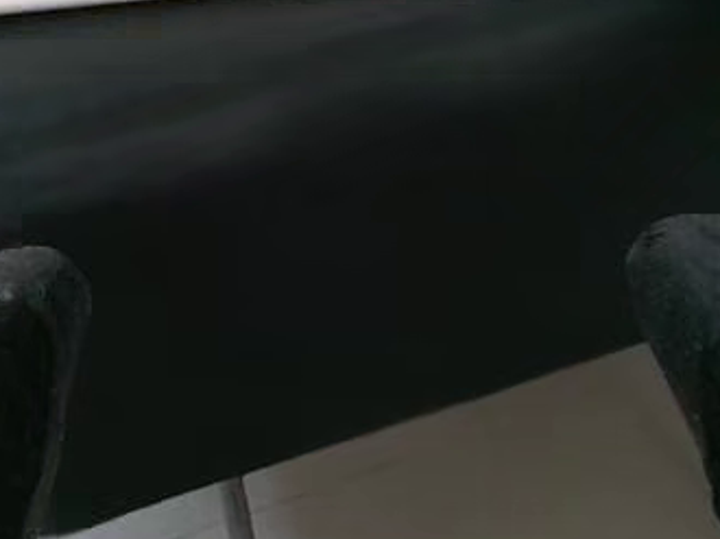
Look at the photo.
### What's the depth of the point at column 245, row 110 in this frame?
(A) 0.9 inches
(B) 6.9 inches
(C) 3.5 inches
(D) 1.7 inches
B

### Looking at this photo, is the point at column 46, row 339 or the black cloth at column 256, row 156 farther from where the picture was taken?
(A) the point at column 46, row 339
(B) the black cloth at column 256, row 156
B

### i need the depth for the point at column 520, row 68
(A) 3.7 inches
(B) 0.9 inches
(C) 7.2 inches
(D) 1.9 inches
C

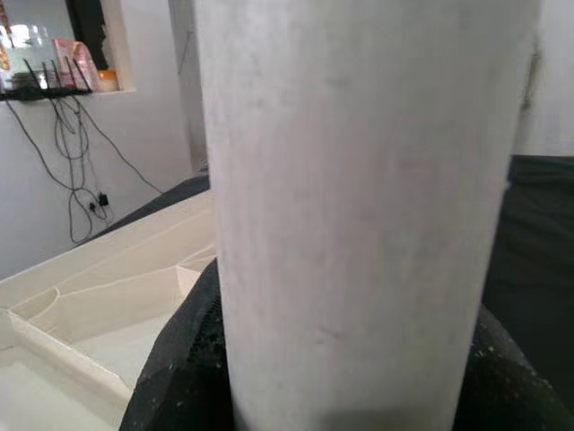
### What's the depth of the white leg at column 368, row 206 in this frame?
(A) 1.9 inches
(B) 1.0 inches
A

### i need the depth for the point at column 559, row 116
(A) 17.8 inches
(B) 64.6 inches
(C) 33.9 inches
C

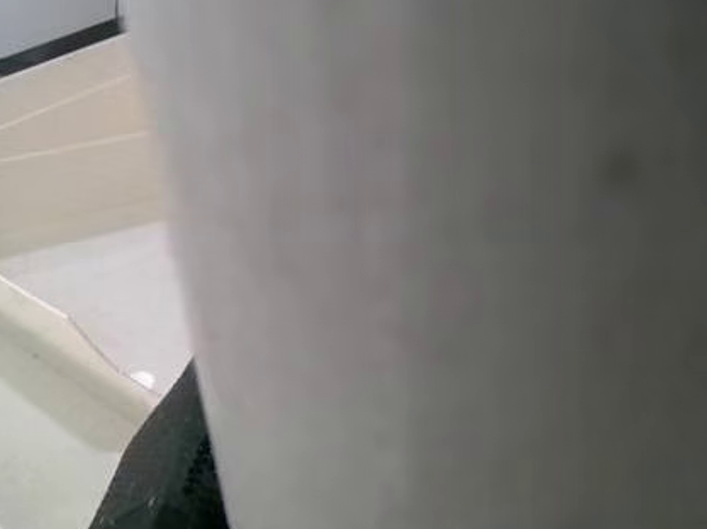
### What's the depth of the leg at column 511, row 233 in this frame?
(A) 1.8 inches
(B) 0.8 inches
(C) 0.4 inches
A

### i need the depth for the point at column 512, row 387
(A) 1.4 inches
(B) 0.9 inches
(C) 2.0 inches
C

